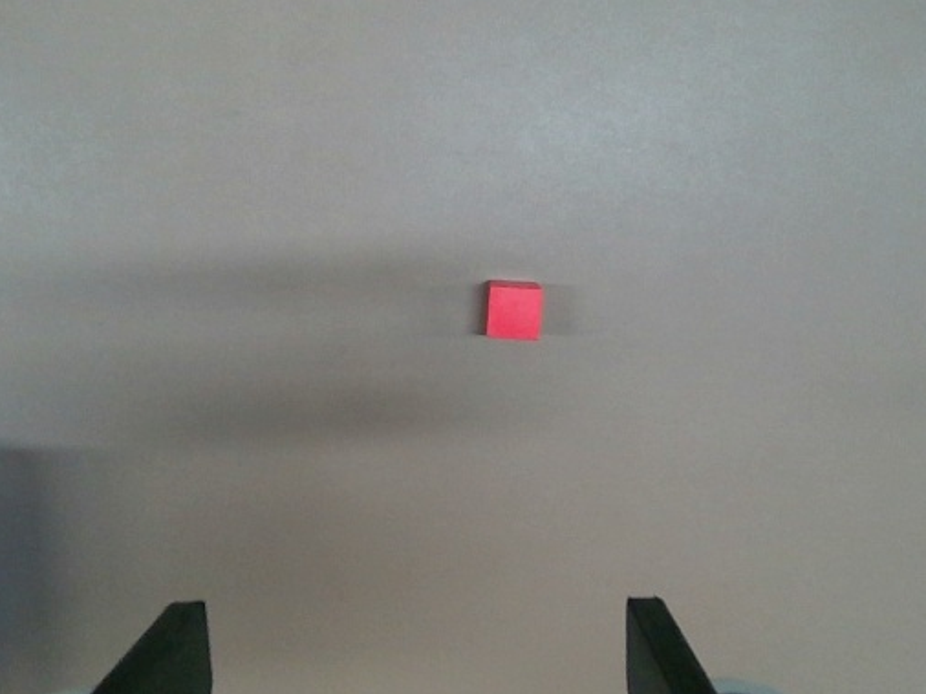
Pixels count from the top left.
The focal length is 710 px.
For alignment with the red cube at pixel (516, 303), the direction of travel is right.
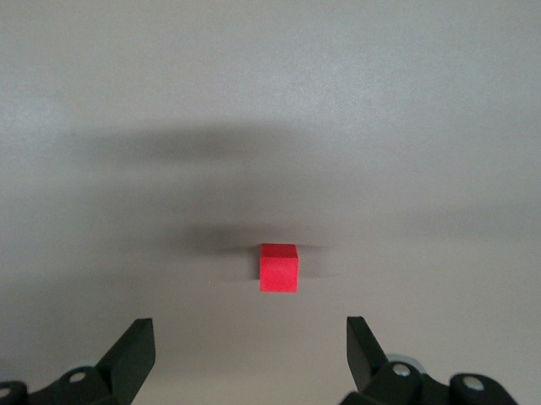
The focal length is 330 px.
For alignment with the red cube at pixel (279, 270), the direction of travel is right.
